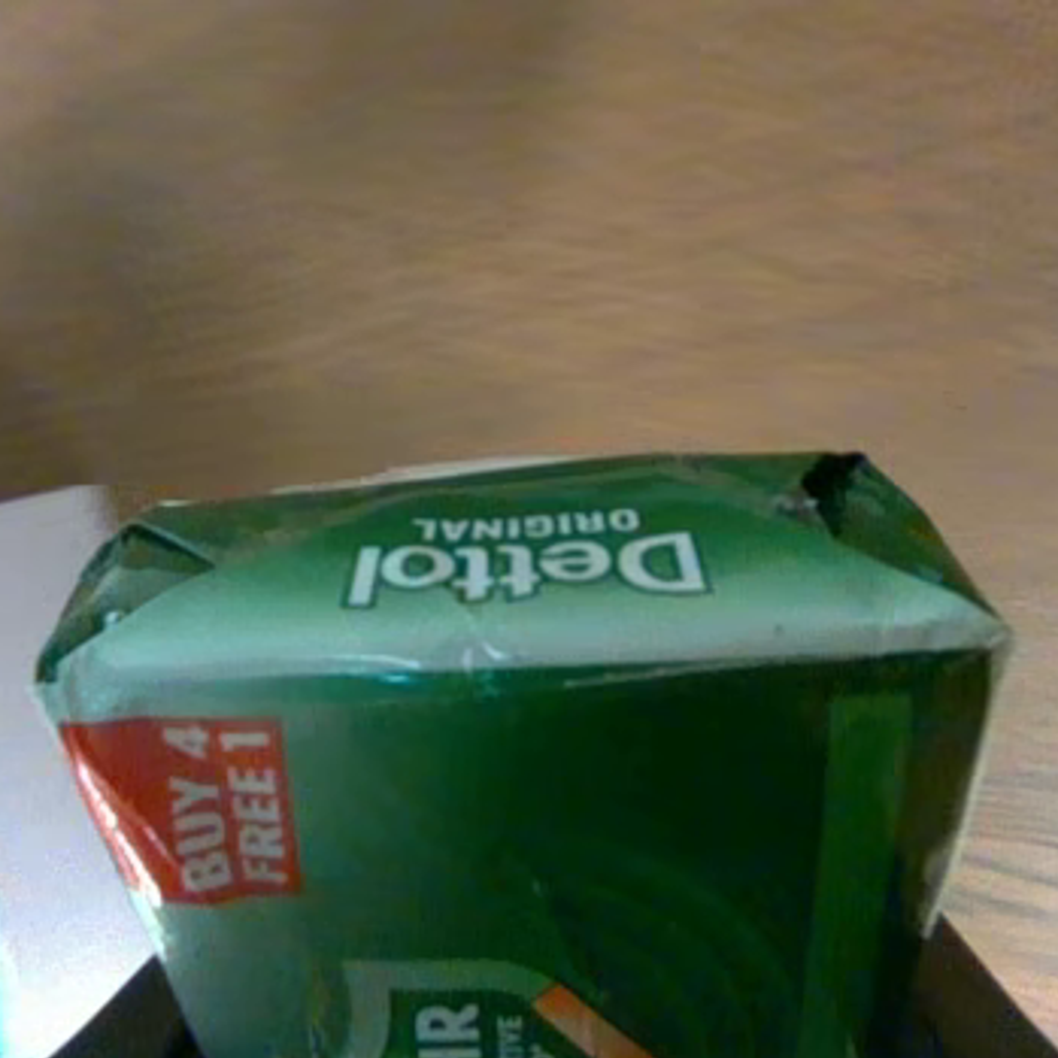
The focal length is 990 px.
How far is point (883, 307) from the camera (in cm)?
22.1
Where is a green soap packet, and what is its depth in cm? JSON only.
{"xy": [522, 726], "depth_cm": 5.5}
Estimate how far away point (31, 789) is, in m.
0.32
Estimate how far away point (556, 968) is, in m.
0.06
